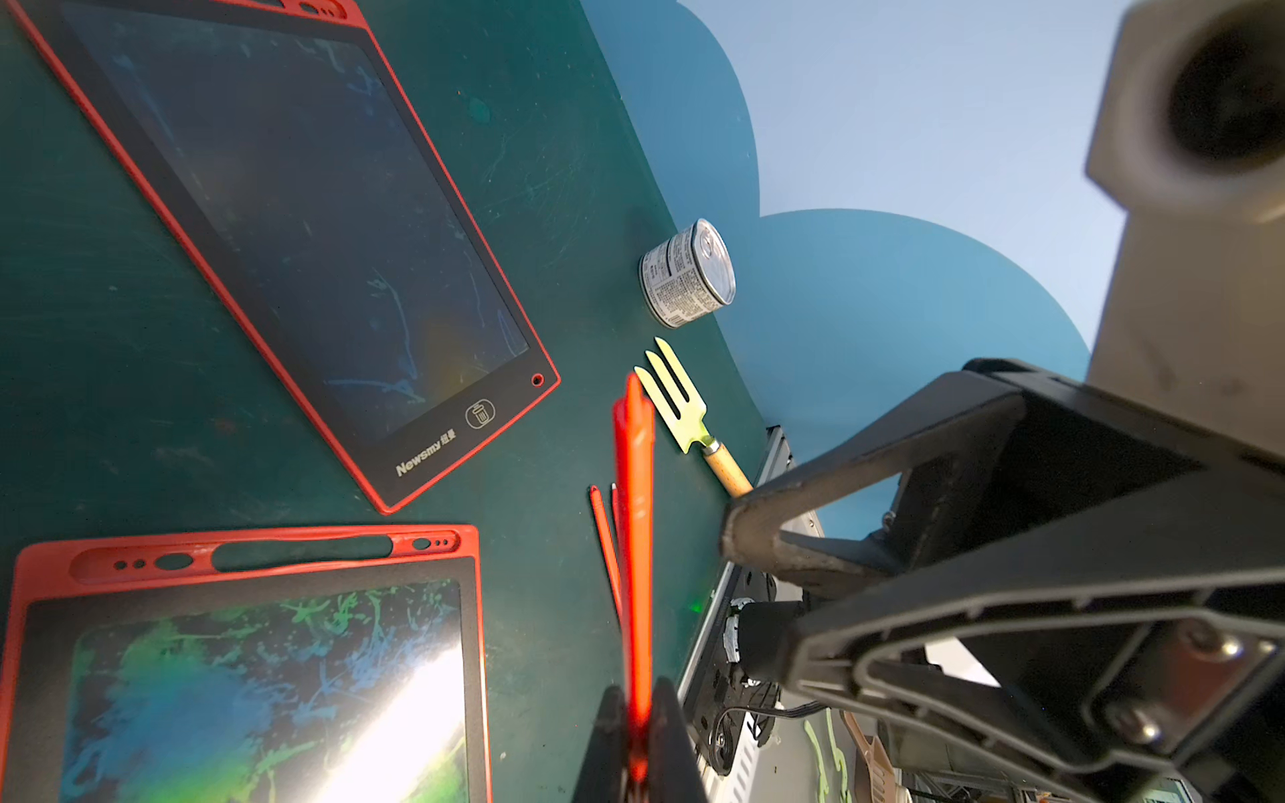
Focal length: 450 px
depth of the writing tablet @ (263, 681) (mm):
157
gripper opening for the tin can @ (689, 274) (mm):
89
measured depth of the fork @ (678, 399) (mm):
409
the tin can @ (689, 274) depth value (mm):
382
